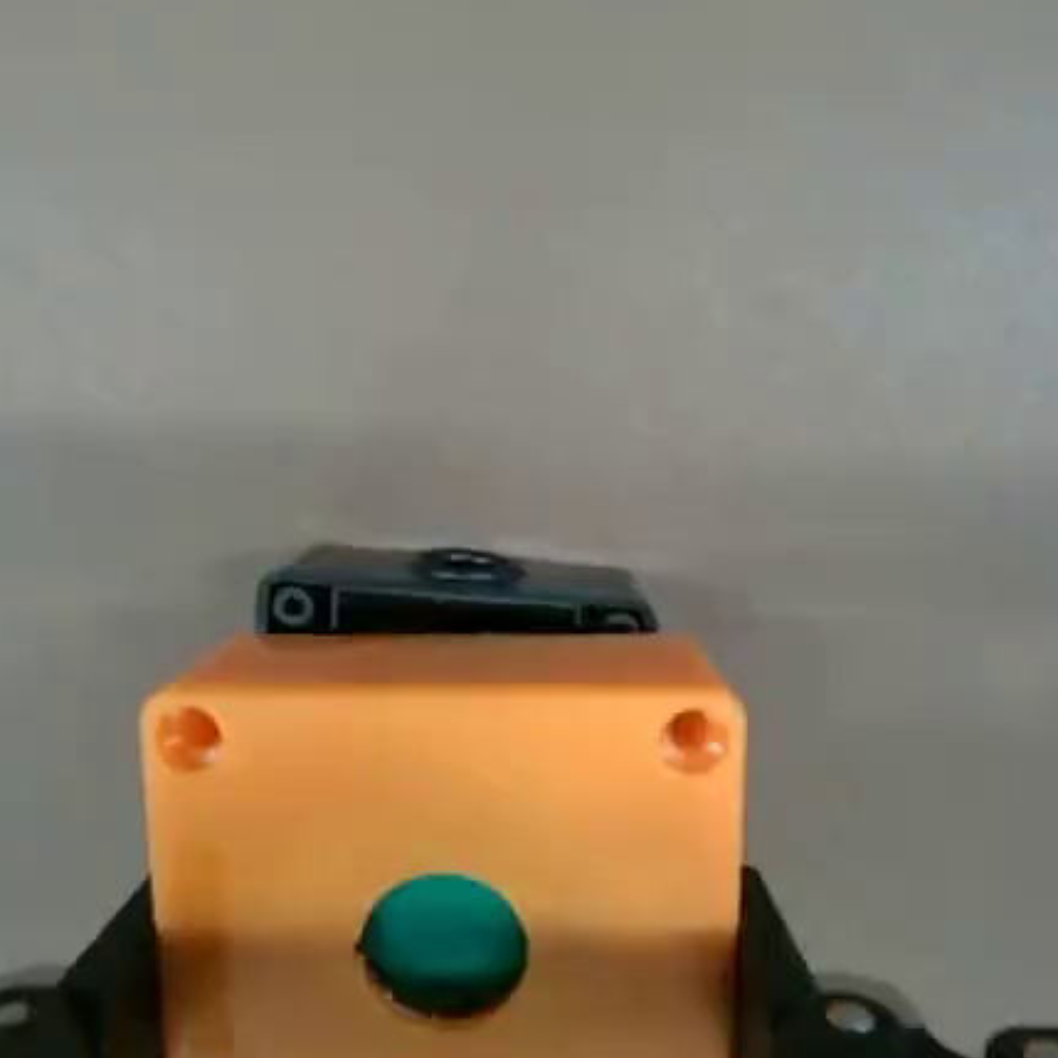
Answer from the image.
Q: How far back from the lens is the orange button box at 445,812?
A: I'd say 12.2 cm.
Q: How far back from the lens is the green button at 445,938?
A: I'd say 12.5 cm.
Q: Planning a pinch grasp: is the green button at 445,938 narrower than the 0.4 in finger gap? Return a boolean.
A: false
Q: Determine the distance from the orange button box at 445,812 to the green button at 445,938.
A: That's roughly 1.8 cm.
